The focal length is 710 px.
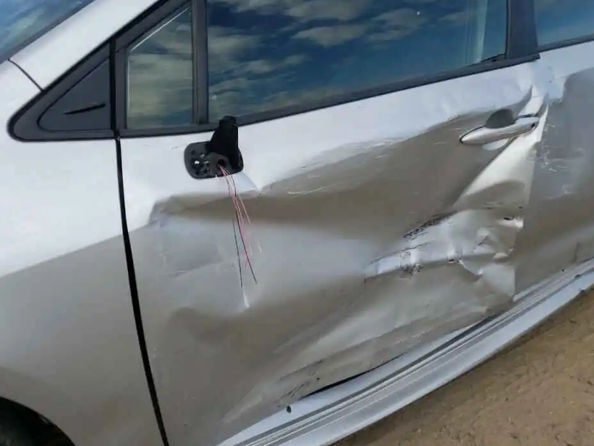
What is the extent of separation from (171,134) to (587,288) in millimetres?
1865

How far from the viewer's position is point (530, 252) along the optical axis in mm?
2327

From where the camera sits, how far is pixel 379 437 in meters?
2.38

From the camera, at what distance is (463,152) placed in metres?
1.97

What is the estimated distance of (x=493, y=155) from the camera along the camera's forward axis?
6.71ft

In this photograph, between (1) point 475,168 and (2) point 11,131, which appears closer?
(2) point 11,131

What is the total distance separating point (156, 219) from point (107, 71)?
0.33 meters

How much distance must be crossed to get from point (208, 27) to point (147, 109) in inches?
9.6

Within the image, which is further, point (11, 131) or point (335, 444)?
point (335, 444)

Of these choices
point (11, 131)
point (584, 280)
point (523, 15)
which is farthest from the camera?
point (584, 280)

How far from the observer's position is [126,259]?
4.69 ft

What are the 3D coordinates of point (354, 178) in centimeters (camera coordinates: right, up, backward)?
(14, 11, -176)

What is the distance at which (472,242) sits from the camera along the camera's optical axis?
2.10 meters

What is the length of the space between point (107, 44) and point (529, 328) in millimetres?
1701

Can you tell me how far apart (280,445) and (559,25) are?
5.19 ft

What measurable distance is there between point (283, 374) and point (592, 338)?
1.65 metres

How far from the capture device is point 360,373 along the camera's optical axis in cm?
201

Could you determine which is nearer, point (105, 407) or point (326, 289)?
point (105, 407)

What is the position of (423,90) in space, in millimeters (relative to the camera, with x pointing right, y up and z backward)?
(339, 356, -1912)

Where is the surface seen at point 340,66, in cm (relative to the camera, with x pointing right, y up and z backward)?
(11, 40, -182)

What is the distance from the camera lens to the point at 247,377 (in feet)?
5.69

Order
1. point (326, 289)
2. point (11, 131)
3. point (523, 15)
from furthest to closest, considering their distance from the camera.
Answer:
1. point (523, 15)
2. point (326, 289)
3. point (11, 131)

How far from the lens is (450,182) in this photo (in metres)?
1.97
